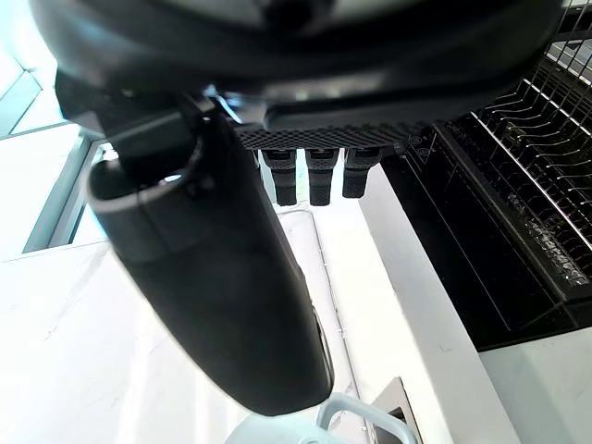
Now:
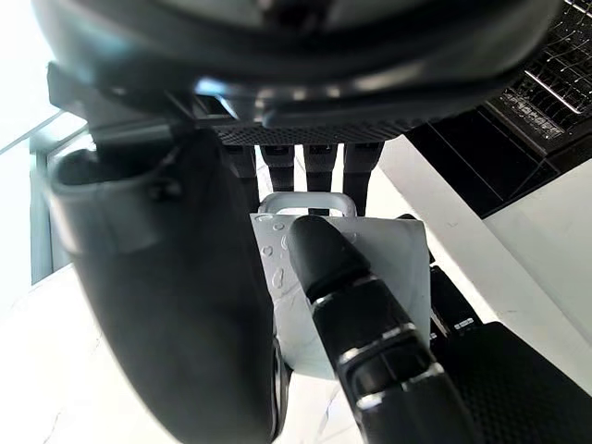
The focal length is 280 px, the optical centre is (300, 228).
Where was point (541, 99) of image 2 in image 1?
[567, 238]
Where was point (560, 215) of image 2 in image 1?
[570, 375]
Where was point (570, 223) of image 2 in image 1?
[580, 389]
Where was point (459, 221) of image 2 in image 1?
[453, 348]
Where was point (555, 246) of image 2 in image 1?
[558, 413]
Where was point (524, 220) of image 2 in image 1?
[528, 369]
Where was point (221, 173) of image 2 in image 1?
on the gripper
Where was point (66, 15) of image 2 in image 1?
on the gripper
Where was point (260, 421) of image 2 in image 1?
on the gripper
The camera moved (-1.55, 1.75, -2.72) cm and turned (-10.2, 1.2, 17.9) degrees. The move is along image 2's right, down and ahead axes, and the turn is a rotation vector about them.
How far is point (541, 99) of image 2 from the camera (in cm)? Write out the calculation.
In image 1: (567, 238)
Lens distortion: small
With the camera's turn undone = (567, 238) rotated by (10.2, -1.2, -17.9) degrees = (548, 105)
Parallax in x = 548 - 541 = 7 px, too small to triangulate
Depth by eye ≈ 30.8 cm
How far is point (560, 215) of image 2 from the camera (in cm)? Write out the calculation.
In image 1: (570, 375)
Lens distortion: too large to triangulate
Depth by eye ≈ 24.5 cm
